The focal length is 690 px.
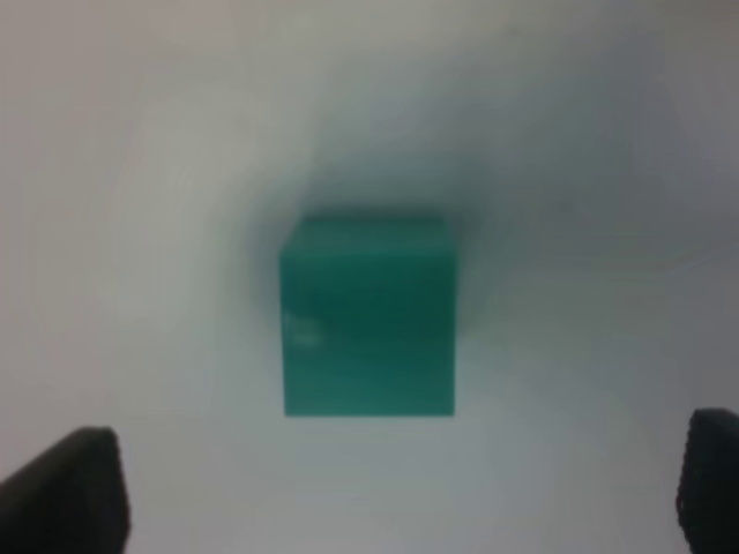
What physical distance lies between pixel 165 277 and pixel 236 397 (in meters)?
0.043

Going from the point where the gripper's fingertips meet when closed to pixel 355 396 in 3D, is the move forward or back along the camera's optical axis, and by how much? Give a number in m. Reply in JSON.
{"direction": "forward", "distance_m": 0.054}

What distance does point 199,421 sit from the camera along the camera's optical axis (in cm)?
21.9

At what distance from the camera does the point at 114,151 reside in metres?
0.198

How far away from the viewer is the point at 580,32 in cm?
18.6

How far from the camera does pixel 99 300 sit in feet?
0.688

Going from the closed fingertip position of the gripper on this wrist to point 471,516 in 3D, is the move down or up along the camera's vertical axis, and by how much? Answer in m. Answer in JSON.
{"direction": "down", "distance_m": 0.045}

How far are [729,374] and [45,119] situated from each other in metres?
0.210

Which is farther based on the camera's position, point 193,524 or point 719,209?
point 193,524

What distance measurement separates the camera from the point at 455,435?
21.7 cm

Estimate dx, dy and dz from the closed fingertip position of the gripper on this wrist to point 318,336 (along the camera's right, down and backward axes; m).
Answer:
(-0.017, -0.017, -0.050)

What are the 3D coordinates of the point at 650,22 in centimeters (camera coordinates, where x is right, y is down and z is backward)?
(7.4, -6.8, -18.4)

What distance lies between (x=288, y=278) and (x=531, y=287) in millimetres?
77

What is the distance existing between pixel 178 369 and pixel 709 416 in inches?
6.00

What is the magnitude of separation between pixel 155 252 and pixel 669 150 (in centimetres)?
14.8

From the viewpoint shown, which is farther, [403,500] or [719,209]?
[403,500]

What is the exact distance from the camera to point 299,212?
0.201m

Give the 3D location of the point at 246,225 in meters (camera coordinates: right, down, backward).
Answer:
(-0.035, -0.016, -0.202)

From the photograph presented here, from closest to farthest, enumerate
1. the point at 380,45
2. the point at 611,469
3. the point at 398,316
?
the point at 398,316 → the point at 380,45 → the point at 611,469

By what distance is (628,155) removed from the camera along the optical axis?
0.633 feet

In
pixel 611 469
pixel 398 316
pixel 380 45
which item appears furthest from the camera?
pixel 611 469

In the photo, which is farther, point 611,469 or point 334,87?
point 611,469

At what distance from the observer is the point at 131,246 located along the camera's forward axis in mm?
205

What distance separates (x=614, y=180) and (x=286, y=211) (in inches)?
3.64

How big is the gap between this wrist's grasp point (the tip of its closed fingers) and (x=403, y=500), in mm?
111

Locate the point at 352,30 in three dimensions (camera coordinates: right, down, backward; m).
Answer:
(-0.004, -0.067, -0.188)

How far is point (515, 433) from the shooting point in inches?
8.49
